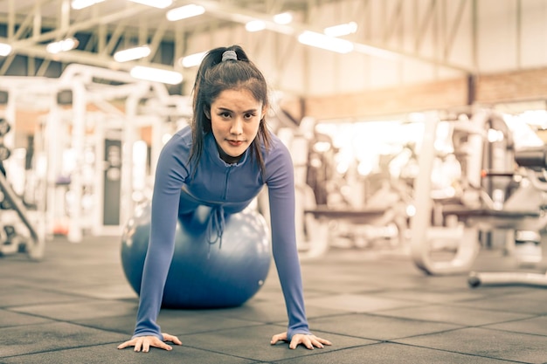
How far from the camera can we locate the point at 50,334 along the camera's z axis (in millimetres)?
2354

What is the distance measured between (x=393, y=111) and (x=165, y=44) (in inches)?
245

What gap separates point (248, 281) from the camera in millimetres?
3014

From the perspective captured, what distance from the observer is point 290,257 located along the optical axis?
2.21 meters

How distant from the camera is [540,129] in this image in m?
4.37

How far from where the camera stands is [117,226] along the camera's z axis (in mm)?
11391

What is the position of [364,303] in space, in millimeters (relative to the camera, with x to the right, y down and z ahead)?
(456, 606, 3395)

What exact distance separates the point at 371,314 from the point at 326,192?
4399mm

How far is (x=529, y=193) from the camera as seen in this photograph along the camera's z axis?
16.7ft

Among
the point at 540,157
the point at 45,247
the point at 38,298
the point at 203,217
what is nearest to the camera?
the point at 203,217

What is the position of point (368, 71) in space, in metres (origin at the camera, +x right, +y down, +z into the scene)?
(1.91, -2.24, 13.73)

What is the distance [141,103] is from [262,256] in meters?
13.6

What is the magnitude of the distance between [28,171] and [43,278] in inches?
276

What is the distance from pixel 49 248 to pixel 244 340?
5.63m

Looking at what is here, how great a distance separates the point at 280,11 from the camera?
14.6 metres

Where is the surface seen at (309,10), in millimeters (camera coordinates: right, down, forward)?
(764, -3608, 14320)

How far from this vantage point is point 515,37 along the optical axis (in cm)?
1141

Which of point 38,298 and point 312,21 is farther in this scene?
point 312,21

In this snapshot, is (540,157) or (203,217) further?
(540,157)

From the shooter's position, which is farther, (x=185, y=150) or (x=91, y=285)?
(x=91, y=285)

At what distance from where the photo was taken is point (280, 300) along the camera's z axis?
136 inches

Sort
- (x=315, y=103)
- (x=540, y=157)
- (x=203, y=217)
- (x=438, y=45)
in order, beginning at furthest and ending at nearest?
(x=315, y=103) > (x=438, y=45) > (x=540, y=157) > (x=203, y=217)

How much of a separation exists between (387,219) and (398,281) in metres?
2.33
